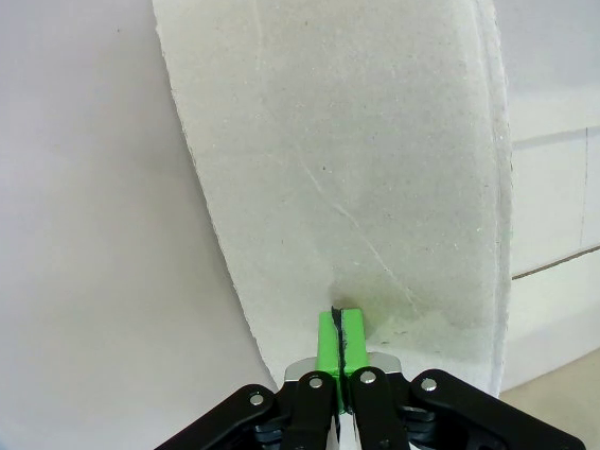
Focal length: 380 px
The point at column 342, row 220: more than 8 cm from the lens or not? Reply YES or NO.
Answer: YES
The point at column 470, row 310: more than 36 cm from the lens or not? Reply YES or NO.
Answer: NO
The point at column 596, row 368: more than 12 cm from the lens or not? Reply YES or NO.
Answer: YES
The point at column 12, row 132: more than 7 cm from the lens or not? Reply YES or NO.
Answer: YES
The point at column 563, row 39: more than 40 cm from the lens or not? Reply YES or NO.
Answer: NO
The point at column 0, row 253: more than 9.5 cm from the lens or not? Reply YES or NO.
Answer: YES
